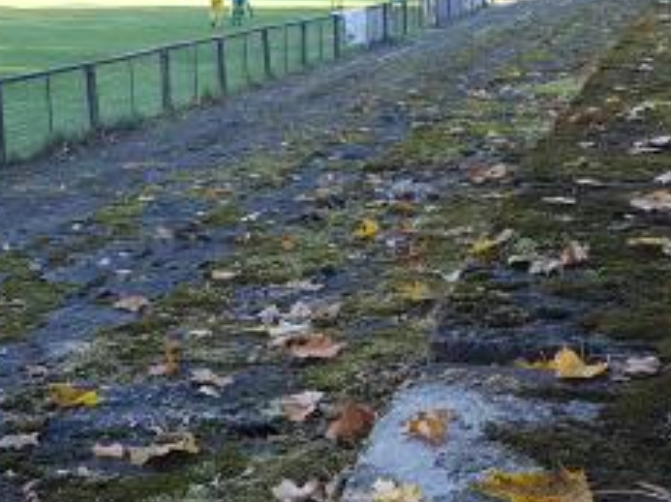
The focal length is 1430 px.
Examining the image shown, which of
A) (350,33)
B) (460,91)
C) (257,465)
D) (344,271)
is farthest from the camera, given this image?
(350,33)

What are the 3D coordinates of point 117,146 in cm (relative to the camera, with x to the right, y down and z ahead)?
(-261, -125, 1698)

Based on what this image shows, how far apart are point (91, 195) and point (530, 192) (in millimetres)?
8355

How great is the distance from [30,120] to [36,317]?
11.2 meters

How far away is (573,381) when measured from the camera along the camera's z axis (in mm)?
3345

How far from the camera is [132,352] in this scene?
22.7 feet

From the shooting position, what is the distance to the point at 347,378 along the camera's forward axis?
234 inches

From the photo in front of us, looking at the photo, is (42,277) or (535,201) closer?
(535,201)

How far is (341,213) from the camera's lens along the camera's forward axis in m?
10.6

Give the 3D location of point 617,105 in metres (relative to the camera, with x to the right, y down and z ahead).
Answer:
(1.52, -0.78, 7.80)

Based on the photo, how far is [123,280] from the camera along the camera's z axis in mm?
9110

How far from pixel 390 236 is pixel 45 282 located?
2283 millimetres

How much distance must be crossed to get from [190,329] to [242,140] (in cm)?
944

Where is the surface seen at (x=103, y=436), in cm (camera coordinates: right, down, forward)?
(-92, 73, 558)

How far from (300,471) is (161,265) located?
4887mm

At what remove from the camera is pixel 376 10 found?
35.0 metres

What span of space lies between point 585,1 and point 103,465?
31.4 metres

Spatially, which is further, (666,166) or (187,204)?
(187,204)

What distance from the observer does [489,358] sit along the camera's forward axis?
3582 mm

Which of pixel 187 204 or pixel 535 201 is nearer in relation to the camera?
pixel 535 201

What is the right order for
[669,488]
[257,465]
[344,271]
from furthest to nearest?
[344,271]
[257,465]
[669,488]

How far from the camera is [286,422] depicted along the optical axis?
5403 millimetres

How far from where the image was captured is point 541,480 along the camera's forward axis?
2.74 m
